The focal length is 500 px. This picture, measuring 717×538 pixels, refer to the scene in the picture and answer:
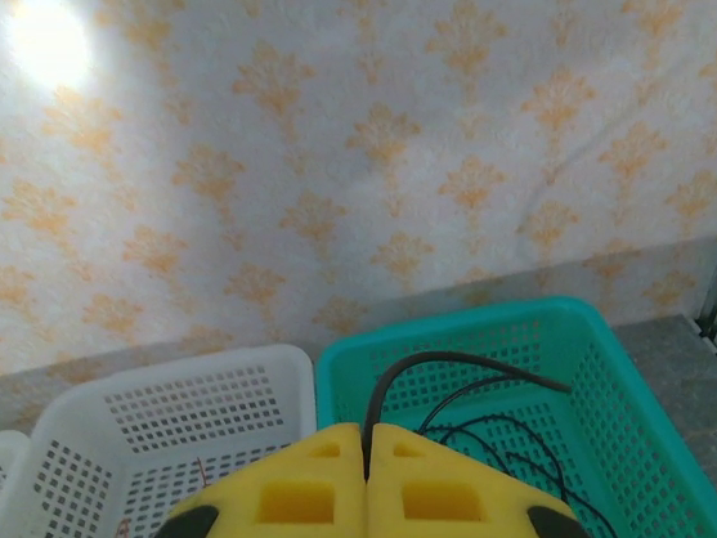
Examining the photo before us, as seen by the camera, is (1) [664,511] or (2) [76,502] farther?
(2) [76,502]

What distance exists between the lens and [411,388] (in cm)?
50.6

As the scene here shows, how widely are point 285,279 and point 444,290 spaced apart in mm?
162

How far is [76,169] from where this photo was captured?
39.2 centimetres

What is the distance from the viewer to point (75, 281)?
460 mm

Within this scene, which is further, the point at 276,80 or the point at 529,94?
the point at 529,94

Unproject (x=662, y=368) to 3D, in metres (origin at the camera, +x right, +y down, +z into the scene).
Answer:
(0.316, 0.104, 0.514)

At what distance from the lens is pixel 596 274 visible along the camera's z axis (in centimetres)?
52.2

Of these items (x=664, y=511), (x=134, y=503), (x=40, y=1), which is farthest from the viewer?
(x=134, y=503)

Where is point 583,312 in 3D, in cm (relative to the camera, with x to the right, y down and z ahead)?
(20.6, 3.9, 45.5)

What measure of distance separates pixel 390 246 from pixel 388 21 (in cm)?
19.8

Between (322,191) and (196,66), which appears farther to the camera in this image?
(322,191)

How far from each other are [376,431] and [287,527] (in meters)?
0.029

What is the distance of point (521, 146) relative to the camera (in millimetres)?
416

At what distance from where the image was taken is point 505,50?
1.194 feet

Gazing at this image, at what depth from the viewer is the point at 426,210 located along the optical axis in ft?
1.474

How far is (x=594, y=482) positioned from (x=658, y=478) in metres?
0.085

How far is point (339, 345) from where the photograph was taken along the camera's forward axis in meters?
0.481

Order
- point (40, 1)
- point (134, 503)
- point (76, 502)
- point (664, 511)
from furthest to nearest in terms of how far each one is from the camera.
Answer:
point (134, 503)
point (76, 502)
point (664, 511)
point (40, 1)

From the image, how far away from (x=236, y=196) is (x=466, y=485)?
14.96 inches

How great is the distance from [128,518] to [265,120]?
0.404m

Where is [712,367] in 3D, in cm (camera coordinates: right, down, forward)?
(36.4, 10.1, 50.5)

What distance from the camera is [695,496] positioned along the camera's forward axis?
32.7 centimetres
